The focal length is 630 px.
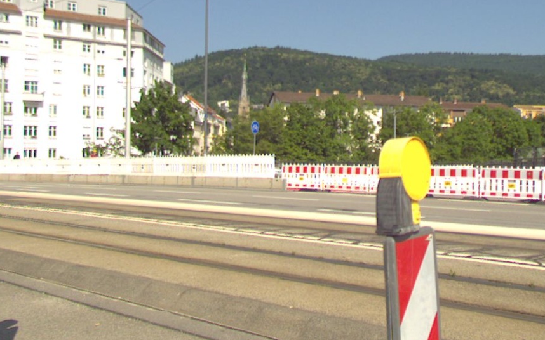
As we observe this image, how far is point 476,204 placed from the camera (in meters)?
19.2

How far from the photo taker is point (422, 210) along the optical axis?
16.4 m

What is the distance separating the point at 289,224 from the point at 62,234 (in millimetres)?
3832

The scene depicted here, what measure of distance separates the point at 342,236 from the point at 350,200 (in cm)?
1175

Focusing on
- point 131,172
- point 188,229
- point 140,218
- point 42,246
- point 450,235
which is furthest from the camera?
point 131,172

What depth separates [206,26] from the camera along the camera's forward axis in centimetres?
3430

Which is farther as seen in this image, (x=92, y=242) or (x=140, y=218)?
(x=140, y=218)

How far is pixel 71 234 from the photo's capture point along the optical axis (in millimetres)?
10004

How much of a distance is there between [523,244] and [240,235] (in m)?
4.01

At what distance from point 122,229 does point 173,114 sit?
6648cm

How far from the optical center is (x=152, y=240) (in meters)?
9.12

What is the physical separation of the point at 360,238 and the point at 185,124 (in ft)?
214

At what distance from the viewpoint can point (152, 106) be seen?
73.0 meters

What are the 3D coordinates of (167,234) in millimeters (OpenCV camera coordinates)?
(-1617, 966, 9943)

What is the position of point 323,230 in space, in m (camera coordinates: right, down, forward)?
(0.85, 0.96, 10.36)

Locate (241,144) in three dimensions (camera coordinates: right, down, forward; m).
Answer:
(-3.81, -3.16, 79.94)

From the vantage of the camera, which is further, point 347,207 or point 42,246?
point 347,207

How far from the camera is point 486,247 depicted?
827 centimetres

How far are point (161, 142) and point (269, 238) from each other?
207 feet

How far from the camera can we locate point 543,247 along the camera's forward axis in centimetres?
824

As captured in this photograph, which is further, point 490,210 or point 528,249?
point 490,210

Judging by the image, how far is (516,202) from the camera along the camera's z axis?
66.4 feet

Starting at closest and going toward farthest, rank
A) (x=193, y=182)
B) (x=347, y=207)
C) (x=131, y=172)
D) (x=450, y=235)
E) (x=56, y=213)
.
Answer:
(x=450, y=235)
(x=56, y=213)
(x=347, y=207)
(x=193, y=182)
(x=131, y=172)
